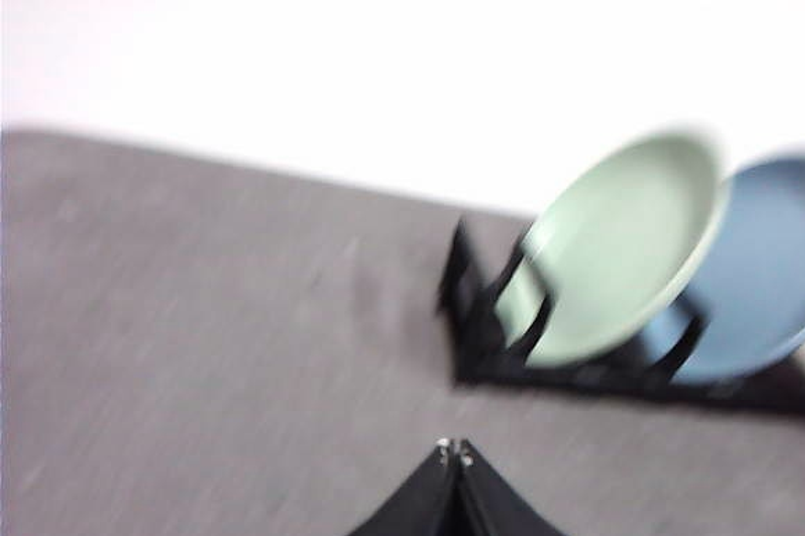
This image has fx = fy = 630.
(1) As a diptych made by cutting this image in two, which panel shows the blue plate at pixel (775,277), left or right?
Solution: right
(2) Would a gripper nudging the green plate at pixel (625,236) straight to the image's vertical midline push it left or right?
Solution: left
